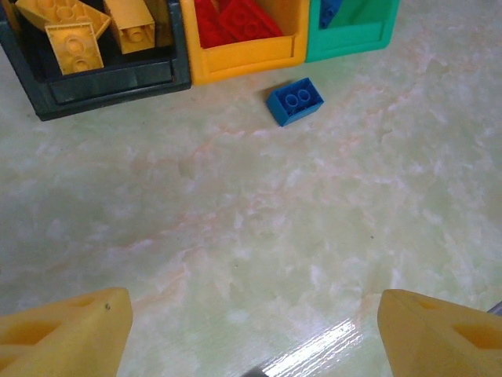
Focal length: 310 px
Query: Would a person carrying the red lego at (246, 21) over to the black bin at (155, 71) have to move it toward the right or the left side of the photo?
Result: Left
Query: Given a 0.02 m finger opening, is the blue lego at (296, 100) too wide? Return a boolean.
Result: True
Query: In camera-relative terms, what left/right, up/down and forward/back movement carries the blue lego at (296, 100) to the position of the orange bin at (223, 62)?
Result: Left by 0.069 m, up by 0.024 m, back by 0.033 m
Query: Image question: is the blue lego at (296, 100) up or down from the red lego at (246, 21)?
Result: Down
